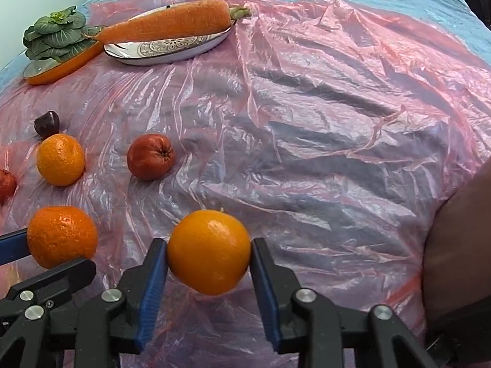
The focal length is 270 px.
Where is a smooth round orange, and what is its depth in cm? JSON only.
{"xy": [209, 251], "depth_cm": 10.4}
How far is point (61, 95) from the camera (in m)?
0.284
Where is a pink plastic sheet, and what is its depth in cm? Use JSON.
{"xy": [301, 145], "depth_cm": 17.1}
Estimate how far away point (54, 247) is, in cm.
12.6
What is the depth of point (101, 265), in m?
0.154
